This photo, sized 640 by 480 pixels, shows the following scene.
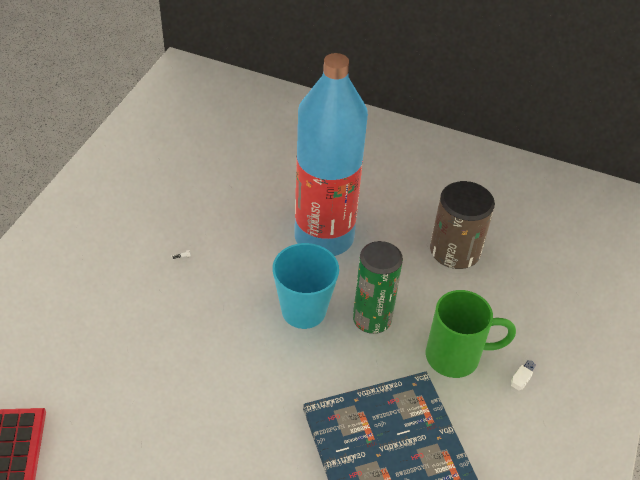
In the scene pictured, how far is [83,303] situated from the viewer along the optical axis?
1162mm

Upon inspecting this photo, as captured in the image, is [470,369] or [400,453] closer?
[400,453]

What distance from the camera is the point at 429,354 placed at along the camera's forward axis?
1.11m

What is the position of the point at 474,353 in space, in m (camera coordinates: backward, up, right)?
(-1.074, -0.141, 0.192)

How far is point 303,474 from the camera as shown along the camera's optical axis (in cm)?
101.2

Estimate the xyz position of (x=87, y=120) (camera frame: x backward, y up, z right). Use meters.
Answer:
(-2.694, 0.373, -0.725)

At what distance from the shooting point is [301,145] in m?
1.10

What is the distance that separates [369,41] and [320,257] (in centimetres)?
41.7

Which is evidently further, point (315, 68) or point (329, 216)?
point (315, 68)

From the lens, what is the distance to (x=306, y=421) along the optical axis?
105.9 cm

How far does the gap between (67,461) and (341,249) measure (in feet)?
1.52

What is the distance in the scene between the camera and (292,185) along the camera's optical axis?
4.349ft

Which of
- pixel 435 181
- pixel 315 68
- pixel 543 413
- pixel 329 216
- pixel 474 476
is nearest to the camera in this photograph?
pixel 474 476

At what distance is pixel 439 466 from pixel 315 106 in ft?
1.49

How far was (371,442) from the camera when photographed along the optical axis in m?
1.03

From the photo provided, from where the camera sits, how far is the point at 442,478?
1001mm

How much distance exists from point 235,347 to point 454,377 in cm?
28.6

